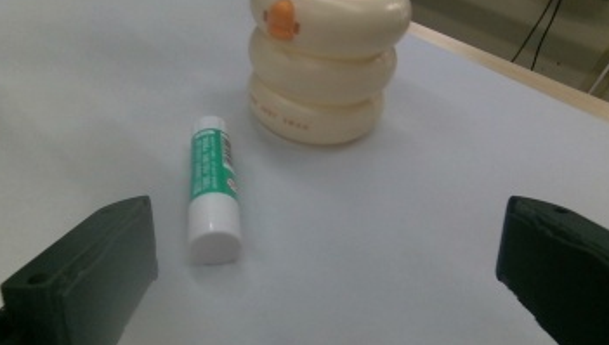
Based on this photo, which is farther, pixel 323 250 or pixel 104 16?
pixel 104 16

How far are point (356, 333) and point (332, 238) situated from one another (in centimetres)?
5.5

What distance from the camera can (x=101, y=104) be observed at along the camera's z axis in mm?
278

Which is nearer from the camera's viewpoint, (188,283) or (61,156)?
(188,283)

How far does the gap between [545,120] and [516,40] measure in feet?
3.912

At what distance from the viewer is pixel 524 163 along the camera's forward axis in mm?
283

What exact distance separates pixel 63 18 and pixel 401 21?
35.2 centimetres

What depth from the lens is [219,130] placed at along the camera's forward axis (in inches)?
9.09

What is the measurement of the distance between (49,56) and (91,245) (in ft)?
1.106

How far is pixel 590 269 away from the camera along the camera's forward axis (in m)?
0.069

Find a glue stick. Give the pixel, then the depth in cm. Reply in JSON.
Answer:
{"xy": [214, 186], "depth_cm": 19.2}

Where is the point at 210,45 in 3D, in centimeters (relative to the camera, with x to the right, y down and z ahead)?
(-9.2, -12.4, 37.1)

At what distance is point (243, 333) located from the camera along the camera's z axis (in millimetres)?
162

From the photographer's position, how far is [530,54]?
132.4 cm

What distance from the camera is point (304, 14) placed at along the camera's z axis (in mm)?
208

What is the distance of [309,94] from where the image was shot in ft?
0.781

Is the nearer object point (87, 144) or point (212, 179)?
point (212, 179)

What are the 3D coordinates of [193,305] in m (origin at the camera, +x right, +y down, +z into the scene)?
(-0.051, 0.061, 0.169)
